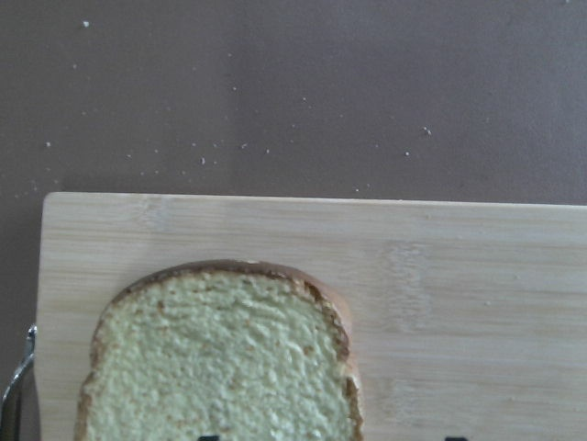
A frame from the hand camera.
**Question:** What distance is the surface at (306, 75) from the camera at in mm? Answer in a sentence.
**Answer:** It's about 202 mm away.

**Question:** How far does the surface at (247, 58) lie from the point of view of this shot in mm? Tell me briefly.
**Answer:** Somewhere near 205 mm.

**Question:** Using depth, how far is the surface at (499, 205) from the surface at (306, 75) in mm? Answer in a sentence.
**Answer:** That's roughly 104 mm.

